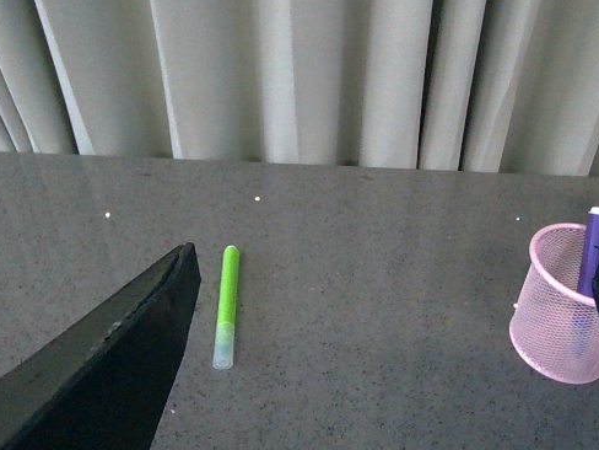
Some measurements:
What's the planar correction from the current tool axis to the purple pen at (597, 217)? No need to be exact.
Aligning the claw with the purple pen at (597, 217) in the end effector's frame takes 19 centimetres right and 17 centimetres down.

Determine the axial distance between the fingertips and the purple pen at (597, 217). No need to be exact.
In the pointing direction, the distance still to close between the jaws and the purple pen at (597, 217) is 24 centimetres.

